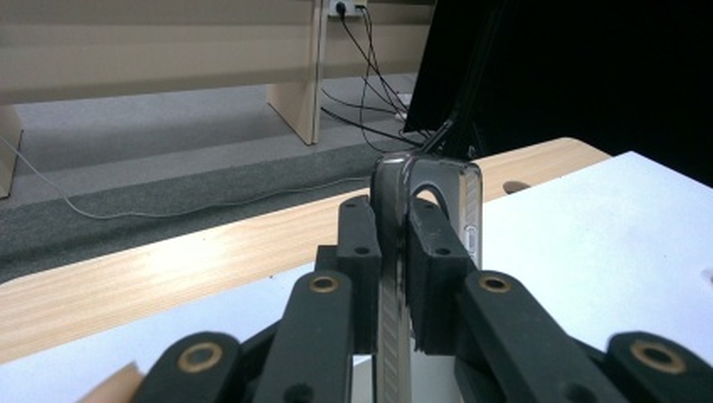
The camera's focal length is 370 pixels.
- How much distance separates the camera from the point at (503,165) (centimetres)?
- 53.0 cm.
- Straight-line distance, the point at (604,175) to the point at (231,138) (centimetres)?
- 159.6 cm.
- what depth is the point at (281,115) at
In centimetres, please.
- 195.6 cm.
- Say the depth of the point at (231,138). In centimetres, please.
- 175.6 cm.
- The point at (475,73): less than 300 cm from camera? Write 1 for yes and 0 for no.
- 1
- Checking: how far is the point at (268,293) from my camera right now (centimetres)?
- 28.0 cm.
